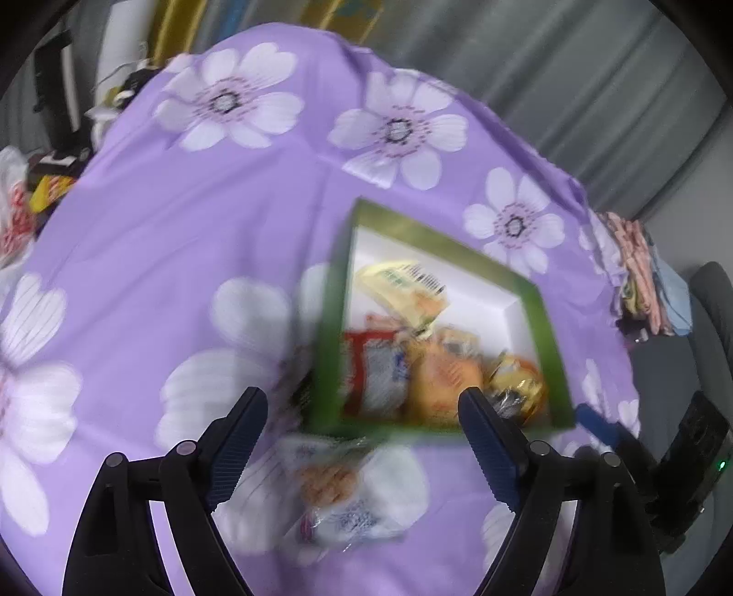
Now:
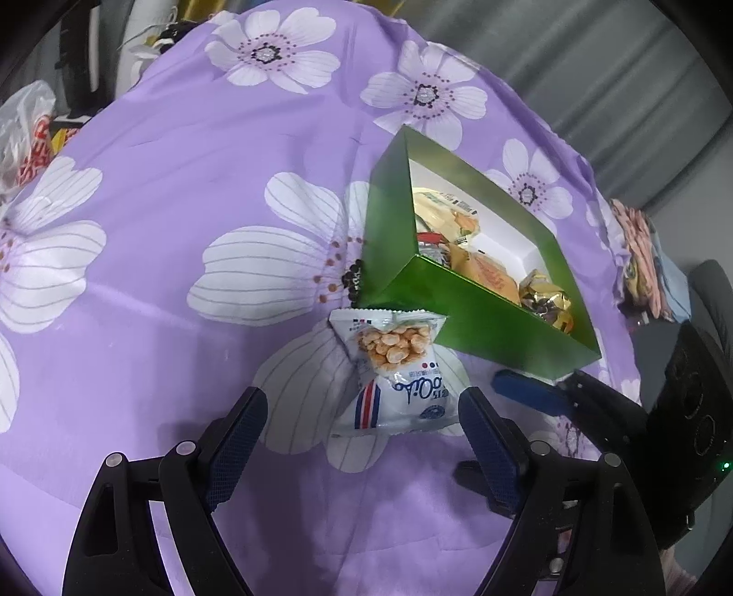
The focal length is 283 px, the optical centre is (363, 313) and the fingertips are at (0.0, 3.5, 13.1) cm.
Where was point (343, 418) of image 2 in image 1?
[289, 534]
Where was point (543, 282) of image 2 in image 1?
[508, 372]
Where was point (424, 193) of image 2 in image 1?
[386, 271]
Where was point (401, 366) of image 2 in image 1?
[329, 506]
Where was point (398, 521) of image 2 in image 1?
out of view
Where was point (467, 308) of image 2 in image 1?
[411, 436]
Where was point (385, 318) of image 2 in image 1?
[328, 446]
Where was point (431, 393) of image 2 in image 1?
[358, 524]
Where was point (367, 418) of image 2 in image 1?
[306, 539]
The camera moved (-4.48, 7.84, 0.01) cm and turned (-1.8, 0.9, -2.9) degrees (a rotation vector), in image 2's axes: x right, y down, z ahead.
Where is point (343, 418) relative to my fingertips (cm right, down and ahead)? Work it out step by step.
Same point in image 1: (289, 534)
Lens distortion: too large to triangulate
Estimated depth ≈ 13.3 cm
Right of the camera ≈ -1.0 cm
Down from the camera ≈ 5.2 cm
Offset = (right, down, depth) − fingertips = (-1.0, 5.2, 13.3) − (0.0, 3.5, 13.1) = (-1.0, 1.7, 0.2) cm
Would closing now pinch that exact spot? maybe
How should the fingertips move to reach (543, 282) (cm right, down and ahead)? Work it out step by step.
Same point in image 1: (508, 372)
Lens distortion: too large to triangulate
Estimated depth ≈ 22.3 cm
Right of the camera ≈ 16.6 cm
Down from the camera ≈ -2.8 cm
Offset = (right, down, depth) − fingertips = (16.6, -2.8, 22.3) − (0.0, 3.5, 13.1) = (16.6, -6.3, 9.2) cm
Would closing now pinch that exact spot? no
